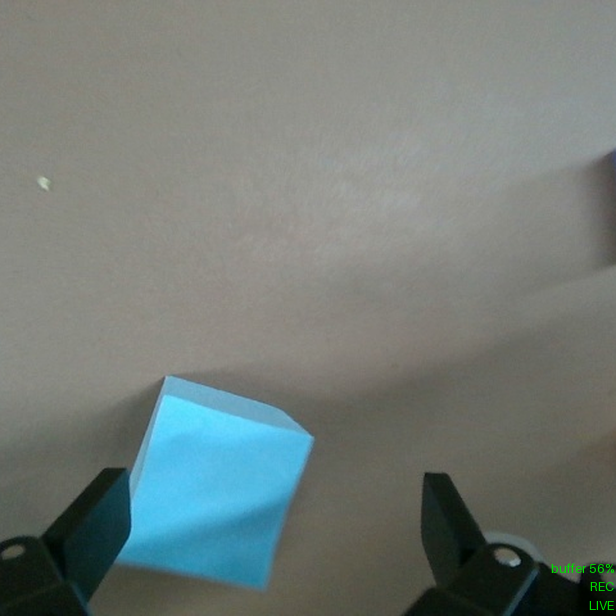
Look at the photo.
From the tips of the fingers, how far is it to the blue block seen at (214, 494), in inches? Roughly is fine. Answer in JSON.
{"value_in": 1}
